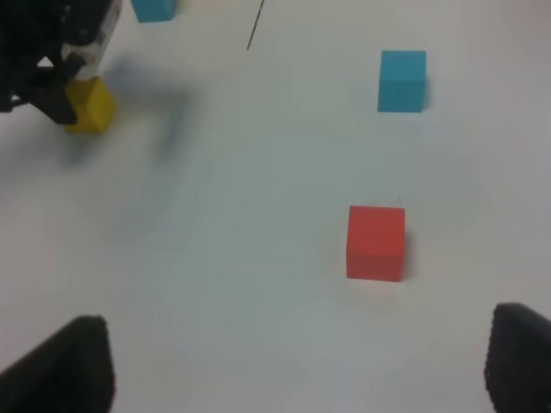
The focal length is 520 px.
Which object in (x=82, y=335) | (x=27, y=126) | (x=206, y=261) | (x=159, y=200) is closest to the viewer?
(x=82, y=335)

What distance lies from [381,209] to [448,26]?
0.302 metres

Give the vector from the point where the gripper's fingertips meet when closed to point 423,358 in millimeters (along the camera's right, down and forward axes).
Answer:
(96, 72, 237)

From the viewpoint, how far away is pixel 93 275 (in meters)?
0.421

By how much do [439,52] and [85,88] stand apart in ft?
1.184

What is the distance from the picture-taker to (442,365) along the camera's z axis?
0.353m

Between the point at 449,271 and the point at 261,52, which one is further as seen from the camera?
the point at 261,52

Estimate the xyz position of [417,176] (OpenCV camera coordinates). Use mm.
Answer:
(121, -26, 455)

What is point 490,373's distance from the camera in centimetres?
12.0

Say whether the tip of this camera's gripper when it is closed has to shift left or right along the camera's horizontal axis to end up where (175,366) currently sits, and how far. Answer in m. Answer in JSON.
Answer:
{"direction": "left", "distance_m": 0.074}

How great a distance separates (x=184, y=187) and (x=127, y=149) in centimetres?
8.1

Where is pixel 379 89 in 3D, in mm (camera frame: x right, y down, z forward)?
(93, -108, 480)

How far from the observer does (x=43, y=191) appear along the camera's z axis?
0.483 m

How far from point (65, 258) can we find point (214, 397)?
17.6 centimetres

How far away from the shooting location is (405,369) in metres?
0.354

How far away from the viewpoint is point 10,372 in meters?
0.092

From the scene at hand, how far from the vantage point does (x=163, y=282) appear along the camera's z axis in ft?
1.350

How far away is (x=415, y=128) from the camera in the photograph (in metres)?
0.491

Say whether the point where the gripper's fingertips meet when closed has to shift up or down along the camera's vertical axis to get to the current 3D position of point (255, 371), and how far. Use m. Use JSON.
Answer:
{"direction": "down", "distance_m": 0.083}

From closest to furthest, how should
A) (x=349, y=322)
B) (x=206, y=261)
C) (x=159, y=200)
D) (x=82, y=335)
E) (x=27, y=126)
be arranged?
(x=82, y=335)
(x=349, y=322)
(x=206, y=261)
(x=159, y=200)
(x=27, y=126)

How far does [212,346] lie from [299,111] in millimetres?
252

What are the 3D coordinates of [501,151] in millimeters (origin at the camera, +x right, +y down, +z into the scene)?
(196, -49, 464)

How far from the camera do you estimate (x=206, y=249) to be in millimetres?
427

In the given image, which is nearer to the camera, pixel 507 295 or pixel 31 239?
pixel 507 295

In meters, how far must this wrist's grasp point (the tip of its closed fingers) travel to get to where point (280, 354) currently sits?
0.258

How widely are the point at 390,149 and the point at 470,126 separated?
0.256 feet

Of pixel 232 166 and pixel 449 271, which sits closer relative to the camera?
pixel 449 271
